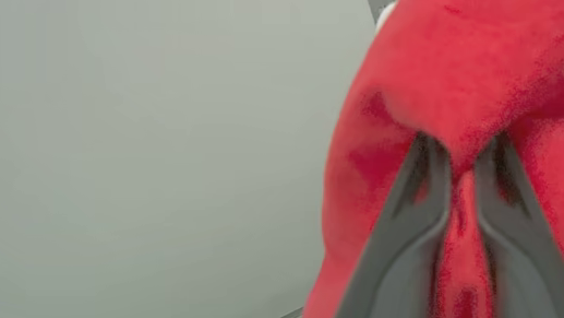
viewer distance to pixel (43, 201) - 0.705 m.
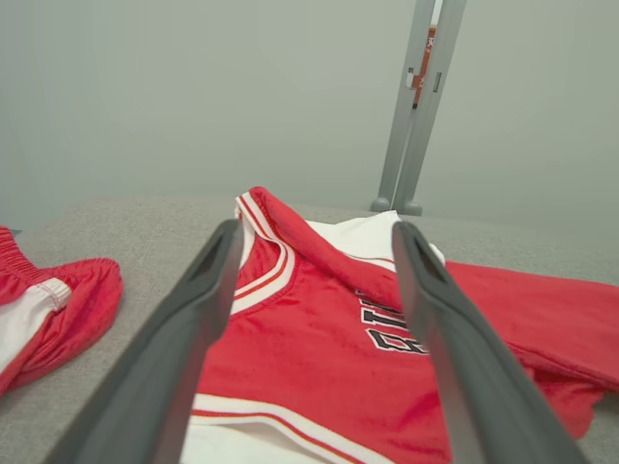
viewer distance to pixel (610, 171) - 0.729 m.
